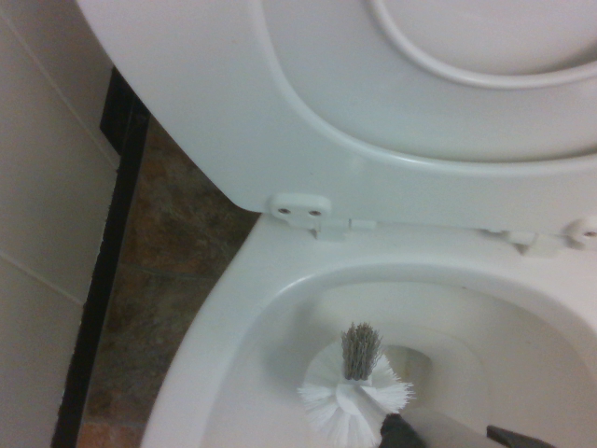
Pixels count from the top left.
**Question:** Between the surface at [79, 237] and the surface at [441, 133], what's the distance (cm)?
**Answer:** Looks like 43.4 cm.

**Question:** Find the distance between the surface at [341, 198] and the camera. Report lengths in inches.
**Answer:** Roughly 12.4 in from the viewpoint.

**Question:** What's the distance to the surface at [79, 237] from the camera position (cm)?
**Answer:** Roughly 58.9 cm from the viewpoint.

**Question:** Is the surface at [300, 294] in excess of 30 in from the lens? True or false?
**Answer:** false

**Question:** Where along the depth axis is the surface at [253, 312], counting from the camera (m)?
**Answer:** Depth: 0.365 m.

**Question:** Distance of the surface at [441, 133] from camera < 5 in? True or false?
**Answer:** false

